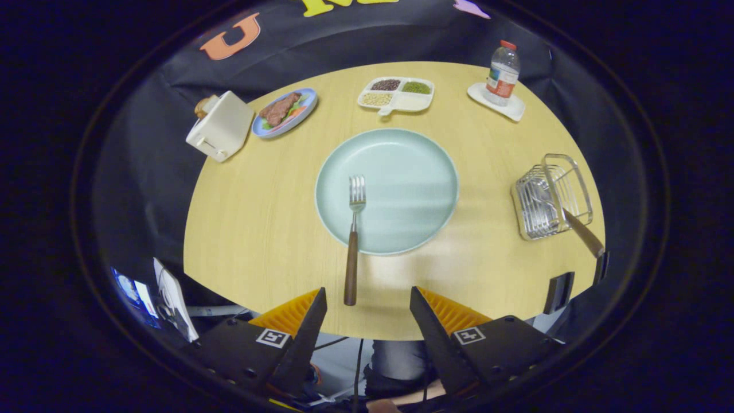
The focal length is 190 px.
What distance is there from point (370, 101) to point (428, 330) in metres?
0.430

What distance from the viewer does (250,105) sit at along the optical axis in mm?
499

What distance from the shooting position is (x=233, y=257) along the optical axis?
0.294m

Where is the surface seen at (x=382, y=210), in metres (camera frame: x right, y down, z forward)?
(0.015, 0.000, 0.257)

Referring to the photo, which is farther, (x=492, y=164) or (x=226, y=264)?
(x=226, y=264)

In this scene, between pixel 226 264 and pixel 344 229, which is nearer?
pixel 344 229

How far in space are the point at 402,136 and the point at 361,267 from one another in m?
0.234

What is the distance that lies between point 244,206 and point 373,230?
285 millimetres

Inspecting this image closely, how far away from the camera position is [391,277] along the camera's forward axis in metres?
0.228

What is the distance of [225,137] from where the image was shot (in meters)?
0.307

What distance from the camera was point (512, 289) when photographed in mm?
174

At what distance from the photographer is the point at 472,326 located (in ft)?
0.238

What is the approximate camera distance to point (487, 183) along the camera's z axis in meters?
0.240

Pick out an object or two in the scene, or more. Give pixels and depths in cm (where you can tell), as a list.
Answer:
- spoon (569,218)
- pale blue plate (413,172): 26.3 cm
- wire cutlery holder (545,198)
- fork (354,232): 22.4 cm

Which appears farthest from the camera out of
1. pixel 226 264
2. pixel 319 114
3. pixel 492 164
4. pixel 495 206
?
pixel 319 114

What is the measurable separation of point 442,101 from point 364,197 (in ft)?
0.999

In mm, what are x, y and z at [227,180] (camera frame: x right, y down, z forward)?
(-382, -91, 368)

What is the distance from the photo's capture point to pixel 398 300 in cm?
21.3
